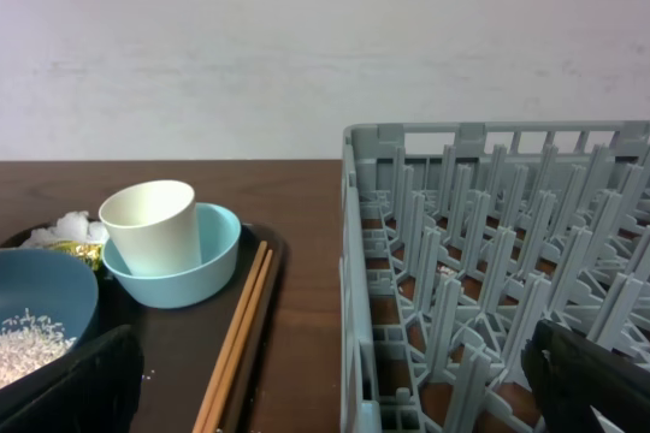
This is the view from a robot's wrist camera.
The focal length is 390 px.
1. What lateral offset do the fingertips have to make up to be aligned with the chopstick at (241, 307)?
left by 7.5cm
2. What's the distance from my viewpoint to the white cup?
about 31.1cm
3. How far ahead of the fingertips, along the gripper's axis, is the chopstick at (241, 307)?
about 19.8cm
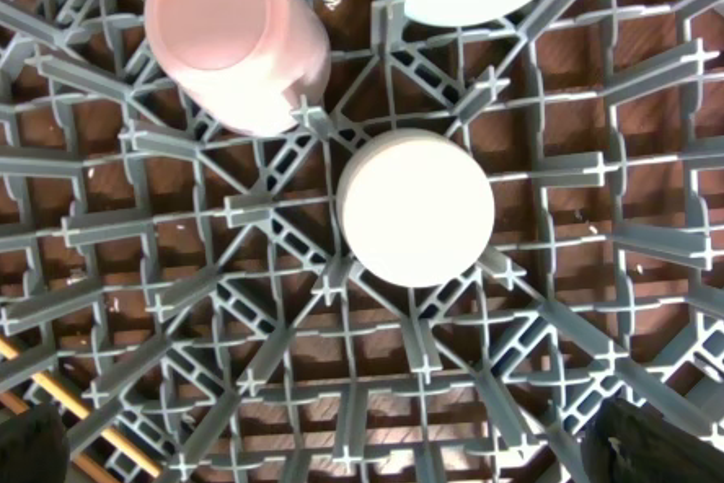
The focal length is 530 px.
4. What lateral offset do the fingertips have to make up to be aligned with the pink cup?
left by 3.2cm
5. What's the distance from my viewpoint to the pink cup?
about 19.4cm
